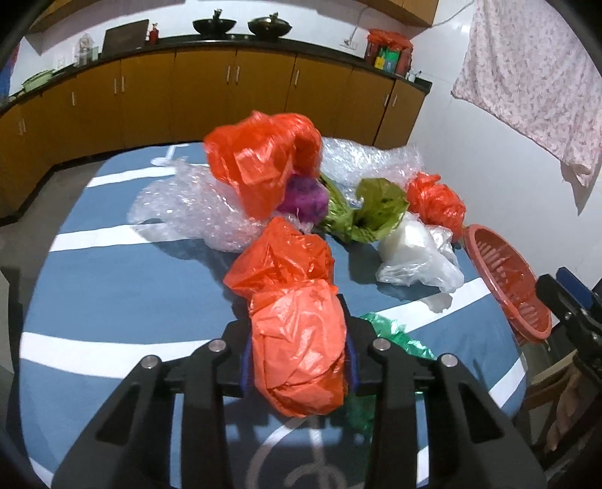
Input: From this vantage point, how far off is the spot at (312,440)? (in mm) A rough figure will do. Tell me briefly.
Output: Maybe 107 mm.
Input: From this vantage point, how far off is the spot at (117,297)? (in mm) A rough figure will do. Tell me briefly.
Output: Maybe 144 mm.
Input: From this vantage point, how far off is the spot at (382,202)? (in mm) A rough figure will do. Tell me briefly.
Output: Maybe 194 mm.
